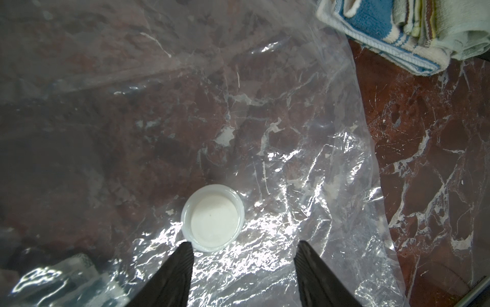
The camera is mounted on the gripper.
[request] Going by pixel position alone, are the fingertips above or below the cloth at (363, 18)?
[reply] below
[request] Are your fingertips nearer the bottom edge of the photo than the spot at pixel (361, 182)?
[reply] yes
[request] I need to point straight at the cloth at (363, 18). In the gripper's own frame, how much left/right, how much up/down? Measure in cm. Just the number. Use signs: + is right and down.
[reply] [11.8, -12.2]
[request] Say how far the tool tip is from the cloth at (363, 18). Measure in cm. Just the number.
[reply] 22.2
